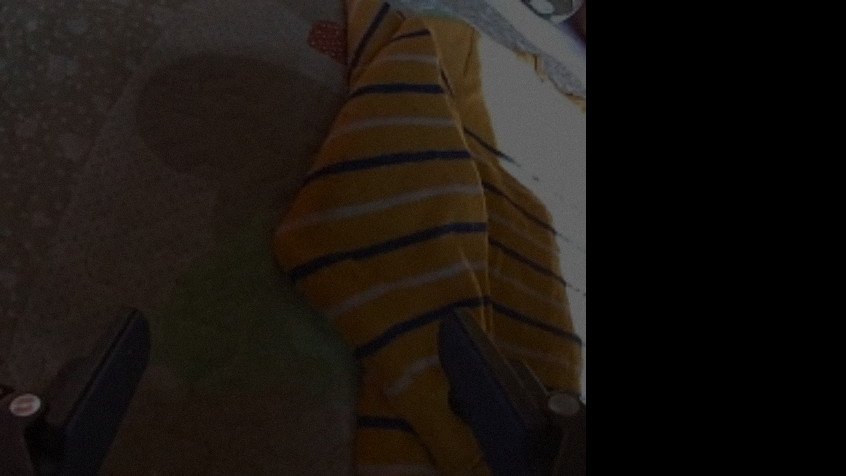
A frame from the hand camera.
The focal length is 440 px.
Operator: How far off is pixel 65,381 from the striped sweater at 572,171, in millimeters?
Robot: 396
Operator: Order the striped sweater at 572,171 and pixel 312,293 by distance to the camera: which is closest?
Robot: pixel 312,293
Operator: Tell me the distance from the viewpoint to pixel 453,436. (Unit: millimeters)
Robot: 164
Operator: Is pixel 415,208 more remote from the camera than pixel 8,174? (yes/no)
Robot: Yes
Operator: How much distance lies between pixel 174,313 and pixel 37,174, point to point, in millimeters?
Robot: 81
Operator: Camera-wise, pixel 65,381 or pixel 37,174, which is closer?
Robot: pixel 65,381
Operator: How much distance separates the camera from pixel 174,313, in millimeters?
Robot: 166
